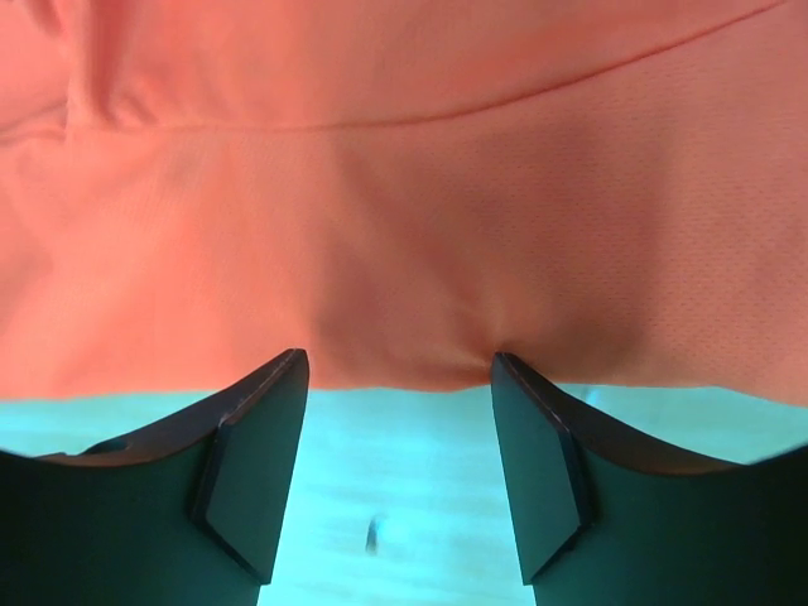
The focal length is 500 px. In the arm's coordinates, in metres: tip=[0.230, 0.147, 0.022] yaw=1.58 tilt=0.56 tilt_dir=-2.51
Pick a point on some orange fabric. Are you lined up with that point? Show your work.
Orange fabric: at (413, 188)
Going straight down, the gripper lands at: (408, 346)
Offset right in the picture ≈ 0.000 m
Offset up in the picture ≈ 0.050 m
Picture right, in the arm's axes = (cos(yaw), sin(yaw)) = (cos(1.58), sin(1.58)) = (-0.009, 1.000)
Picture up, in the arm's axes = (-sin(yaw), cos(yaw)) = (-1.000, -0.009)
Move = offset right × picture right + offset up × picture up = 0.000 × (-0.009, 1.000) + 0.050 × (-1.000, -0.009) = (-0.050, 0.000) m
Target = tip + move = (0.230, 0.147) + (-0.050, 0.000) = (0.180, 0.147) m
Distance to move = √((-0.050)² + 0.000²) = 0.050 m
Lined up (within 0.02 m)? 0.050 ≥ 0.02, so no
